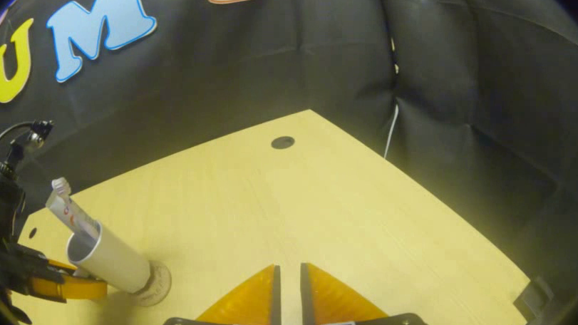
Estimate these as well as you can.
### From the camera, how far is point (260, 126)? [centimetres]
66.7 cm

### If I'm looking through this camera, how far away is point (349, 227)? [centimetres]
30.4 cm

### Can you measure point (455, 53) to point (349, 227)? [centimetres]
49.3 cm

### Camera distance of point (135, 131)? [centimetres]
53.6 cm

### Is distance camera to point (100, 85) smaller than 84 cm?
yes

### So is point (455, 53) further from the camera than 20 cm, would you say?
yes

